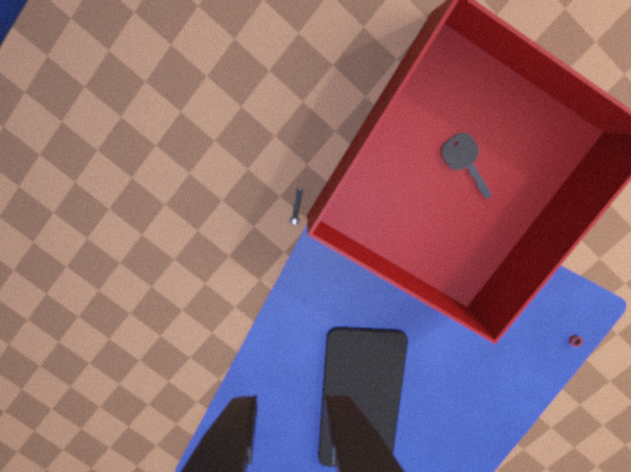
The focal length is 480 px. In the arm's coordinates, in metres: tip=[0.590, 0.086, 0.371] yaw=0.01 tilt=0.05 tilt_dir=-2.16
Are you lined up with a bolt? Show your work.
Bolt: pixel (296, 207)
Spot straight below the gripper: (299, 208)
Offset right in the image ≈ -0.002 m
Offset up in the image ≈ 0.002 m
Image right, in the arm's axes = (cos(yaw), sin(yaw)) = (cos(0.01), sin(0.01)) = (1.000, 0.010)
Image up, in the arm's axes = (-sin(yaw), cos(yaw)) = (-0.010, 1.000)
Move = offset right × image right + offset up × image up = -0.002 × (1.000, 0.010) + 0.002 × (-0.010, 1.000) = (-0.002, 0.002) m
Goal = tip + move = (0.590, 0.086) + (-0.002, 0.002) = (0.588, 0.088) m
Distance to move = √((-0.002)² + 0.002²) = 0.003 m
Lined up (within 0.02 m)? 0.003 < 0.02, so yes
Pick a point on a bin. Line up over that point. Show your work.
Bin: pixel (523, 159)
Spot straight below the gripper: (299, 208)
Offset right in the image ≈ 0.182 m
Offset up in the image ≈ 0.040 m
Image right, in the arm's axes = (cos(yaw), sin(yaw)) = (cos(0.01), sin(0.01)) = (1.000, 0.010)
Image up, in the arm's axes = (-sin(yaw), cos(yaw)) = (-0.010, 1.000)
Move = offset right × image right + offset up × image up = 0.182 × (1.000, 0.010) + 0.040 × (-0.010, 1.000) = (0.182, 0.042) m
Goal = tip + move = (0.590, 0.086) + (0.182, 0.042) = (0.772, 0.128) m
Distance to move = √(0.182² + 0.042²) = 0.187 m
Lined up already (within 0.02 m)? 0.187 ≥ 0.02, so no
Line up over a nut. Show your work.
Nut: pixel (577, 342)
Spot straight below the gripper: (299, 208)
Offset right in the image ≈ 0.257 m
Offset up in the image ≈ -0.126 m
Image right, in the arm's axes = (cos(yaw), sin(yaw)) = (cos(0.01), sin(0.01)) = (1.000, 0.010)
Image up, in the arm's axes = (-sin(yaw), cos(yaw)) = (-0.010, 1.000)
Move = offset right × image right + offset up × image up = 0.257 × (1.000, 0.010) + (-0.126) × (-0.010, 1.000) = (0.258, -0.123) m
Goal = tip + move = (0.590, 0.086) + (0.258, -0.123) = (0.848, -0.037) m
Distance to move = √(0.258² + (-0.123)²) = 0.286 m
Lined up already (within 0.02 m)? 0.286 ≥ 0.02, so no
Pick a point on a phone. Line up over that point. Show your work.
Phone: pixel (364, 377)
Spot straight below the gripper: (299, 208)
Offset right in the image ≈ 0.062 m
Offset up in the image ≈ -0.162 m
Image right, in the arm's axes = (cos(yaw), sin(yaw)) = (cos(0.01), sin(0.01)) = (1.000, 0.010)
Image up, in the arm's axes = (-sin(yaw), cos(yaw)) = (-0.010, 1.000)
Move = offset right × image right + offset up × image up = 0.062 × (1.000, 0.010) + (-0.162) × (-0.010, 1.000) = (0.064, -0.161) m
Goal = tip + move = (0.590, 0.086) + (0.064, -0.161) = (0.654, -0.075) m
Distance to move = √(0.064² + (-0.161)²) = 0.173 m
Lined up already (within 0.02 m)? 0.173 ≥ 0.02, so no
